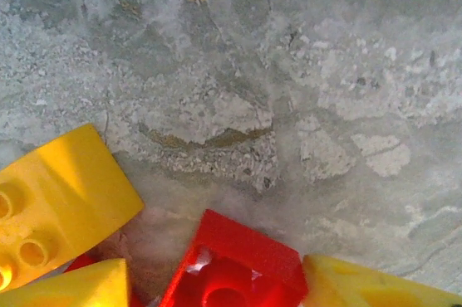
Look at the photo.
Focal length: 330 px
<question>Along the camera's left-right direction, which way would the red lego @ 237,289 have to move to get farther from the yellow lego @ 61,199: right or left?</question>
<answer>right</answer>
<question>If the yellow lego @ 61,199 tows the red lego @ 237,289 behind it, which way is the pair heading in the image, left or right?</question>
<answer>left</answer>
